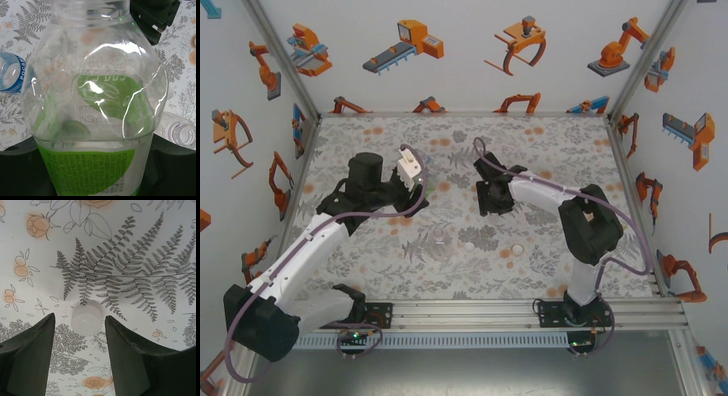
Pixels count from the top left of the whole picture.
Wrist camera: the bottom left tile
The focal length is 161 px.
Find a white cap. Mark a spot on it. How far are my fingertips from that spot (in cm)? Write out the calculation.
Where the fingertips would meet: pixel (79, 318), depth ≈ 14.9 cm
White cap: pixel (87, 319), depth ≈ 16.5 cm
Ahead = object depth − fingertip depth = 16.5 − 14.9 = 1.6 cm
Right of the fingertips ≈ 0.7 cm
Down from the fingertips ≈ 0.4 cm
Straight-line distance = √(ahead² + right² + down²) = √(1.6² + 0.7² + 0.4²) = 1.8 cm
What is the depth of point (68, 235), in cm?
13.2
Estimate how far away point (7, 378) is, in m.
0.06
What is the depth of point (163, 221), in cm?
12.2
